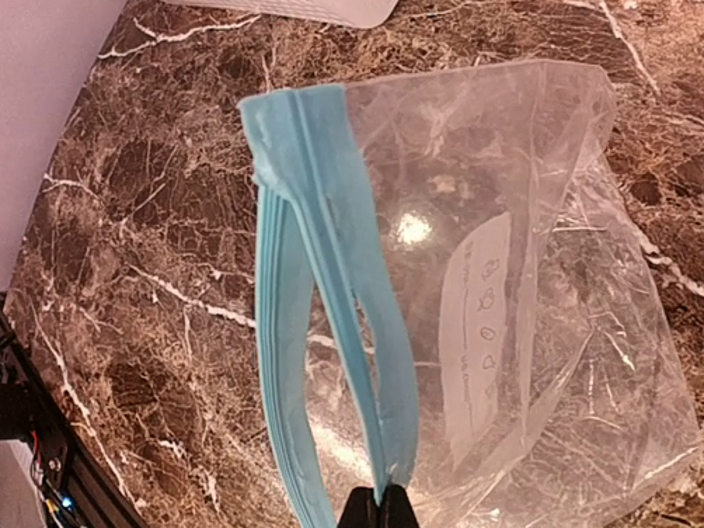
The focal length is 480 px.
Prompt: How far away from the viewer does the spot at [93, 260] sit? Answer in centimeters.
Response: Approximately 41.6 centimeters.

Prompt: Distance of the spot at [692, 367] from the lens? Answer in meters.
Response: About 0.183 meters from the camera.

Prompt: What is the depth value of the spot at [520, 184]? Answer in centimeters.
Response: 24.1 centimeters, roughly.

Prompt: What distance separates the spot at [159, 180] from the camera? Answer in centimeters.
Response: The camera is 38.4 centimeters from the spot at [159, 180].

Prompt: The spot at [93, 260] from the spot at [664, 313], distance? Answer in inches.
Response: They're about 17.9 inches apart.

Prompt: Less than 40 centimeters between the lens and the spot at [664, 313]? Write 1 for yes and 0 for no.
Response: 1

